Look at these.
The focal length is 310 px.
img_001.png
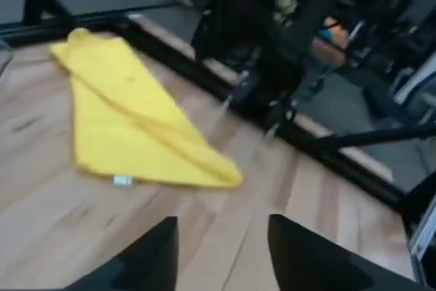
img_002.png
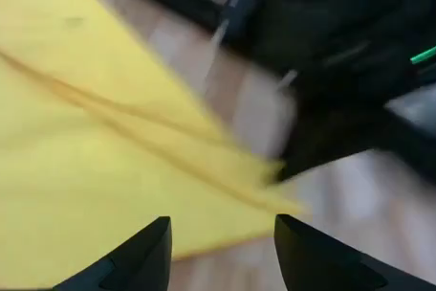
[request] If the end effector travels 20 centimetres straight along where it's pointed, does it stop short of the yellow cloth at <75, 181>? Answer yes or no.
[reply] No.
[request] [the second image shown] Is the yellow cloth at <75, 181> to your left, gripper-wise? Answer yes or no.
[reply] Yes.
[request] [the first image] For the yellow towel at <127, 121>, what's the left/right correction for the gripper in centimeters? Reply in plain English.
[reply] Should be 10.9 centimetres left.
